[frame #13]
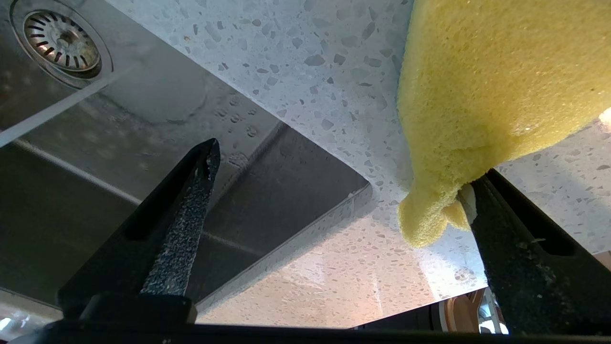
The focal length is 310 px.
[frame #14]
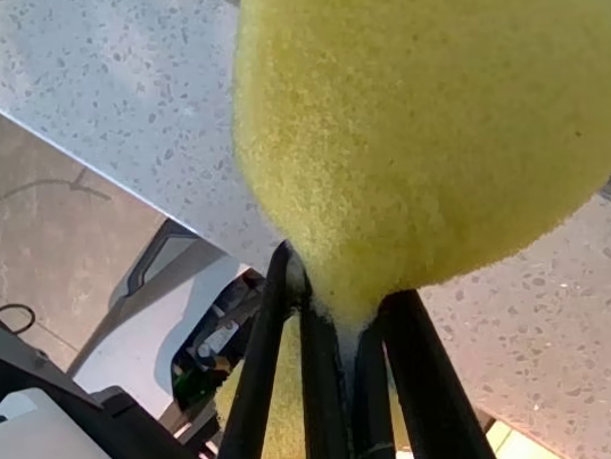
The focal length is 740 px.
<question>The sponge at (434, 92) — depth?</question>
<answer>approximately 92 mm</answer>
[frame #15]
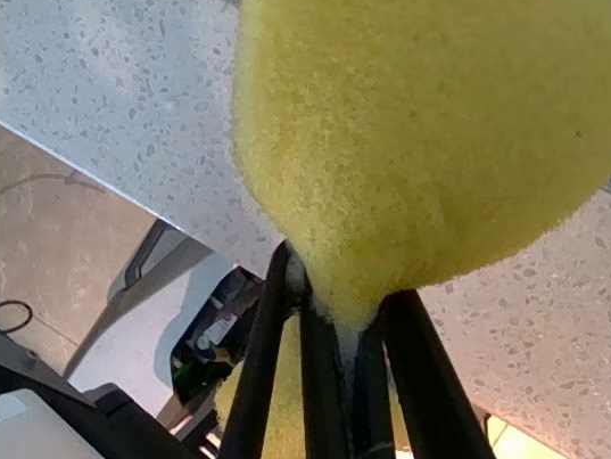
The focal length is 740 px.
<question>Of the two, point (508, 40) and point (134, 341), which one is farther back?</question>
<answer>point (134, 341)</answer>
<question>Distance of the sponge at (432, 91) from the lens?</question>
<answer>approximately 92 mm</answer>
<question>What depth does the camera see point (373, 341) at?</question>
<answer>approximately 97 mm</answer>
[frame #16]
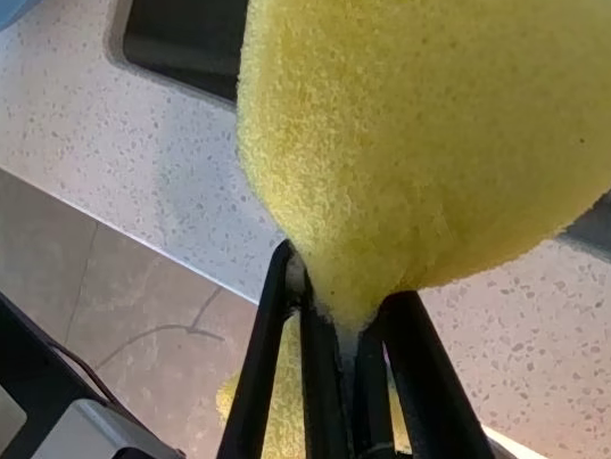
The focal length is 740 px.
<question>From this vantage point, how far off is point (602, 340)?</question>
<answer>approximately 341 mm</answer>
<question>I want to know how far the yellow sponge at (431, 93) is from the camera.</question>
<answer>approximately 92 mm</answer>
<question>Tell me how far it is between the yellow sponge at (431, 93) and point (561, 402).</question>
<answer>approximately 296 mm</answer>
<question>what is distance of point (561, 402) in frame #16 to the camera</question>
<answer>approximately 350 mm</answer>
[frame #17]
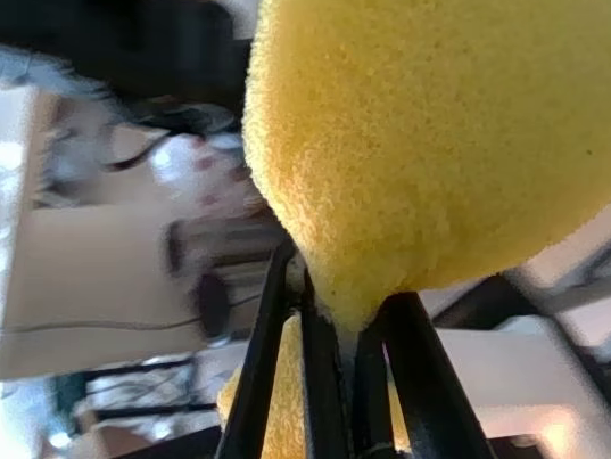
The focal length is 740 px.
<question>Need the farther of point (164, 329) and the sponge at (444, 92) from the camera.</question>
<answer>point (164, 329)</answer>
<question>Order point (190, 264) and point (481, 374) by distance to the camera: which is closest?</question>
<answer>point (481, 374)</answer>
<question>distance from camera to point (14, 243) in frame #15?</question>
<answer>approximately 1529 mm</answer>
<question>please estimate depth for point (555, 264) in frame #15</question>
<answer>approximately 274 mm</answer>
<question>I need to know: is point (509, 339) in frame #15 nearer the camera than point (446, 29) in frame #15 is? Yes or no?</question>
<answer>no</answer>
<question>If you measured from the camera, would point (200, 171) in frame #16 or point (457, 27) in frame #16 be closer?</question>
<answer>point (457, 27) in frame #16</answer>
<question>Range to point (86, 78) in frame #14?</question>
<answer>approximately 341 mm</answer>
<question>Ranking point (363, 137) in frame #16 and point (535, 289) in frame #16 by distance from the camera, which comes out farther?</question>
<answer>point (535, 289) in frame #16</answer>
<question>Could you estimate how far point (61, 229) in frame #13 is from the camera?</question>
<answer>approximately 510 mm</answer>
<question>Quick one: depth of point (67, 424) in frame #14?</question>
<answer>approximately 416 mm</answer>
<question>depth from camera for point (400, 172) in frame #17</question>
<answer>approximately 95 mm</answer>
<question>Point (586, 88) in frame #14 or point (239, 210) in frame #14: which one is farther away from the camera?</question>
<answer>point (239, 210) in frame #14</answer>
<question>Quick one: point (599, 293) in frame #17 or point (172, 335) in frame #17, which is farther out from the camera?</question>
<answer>point (172, 335) in frame #17</answer>
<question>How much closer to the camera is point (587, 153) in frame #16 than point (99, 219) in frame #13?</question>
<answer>432 mm</answer>
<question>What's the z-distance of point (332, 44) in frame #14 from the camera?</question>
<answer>approximately 92 mm</answer>
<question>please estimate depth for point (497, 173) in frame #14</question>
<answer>approximately 95 mm</answer>
